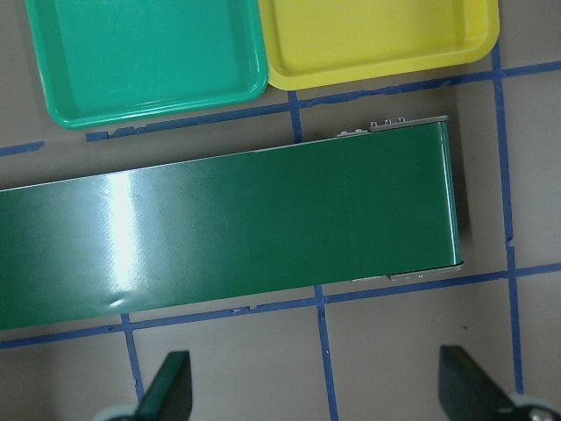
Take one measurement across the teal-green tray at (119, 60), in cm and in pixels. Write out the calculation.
Real size ≈ 25.1 cm
Edge pixels: (38, 66), (261, 32)
Apparent size = √((261 - 38)² + (66 - 32)²) = 226 px
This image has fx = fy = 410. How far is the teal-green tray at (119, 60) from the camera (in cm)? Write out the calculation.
Depth = focal length × real size / apparent size = 410 × 25.1 / 226 = 45.5 cm
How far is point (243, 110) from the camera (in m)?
0.478
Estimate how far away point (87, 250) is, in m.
0.429
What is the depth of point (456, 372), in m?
0.130
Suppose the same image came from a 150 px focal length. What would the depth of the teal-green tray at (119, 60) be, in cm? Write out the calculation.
Depth = focal length × real size / apparent size = 150 × 25.1 / 226 = 16.7 cm
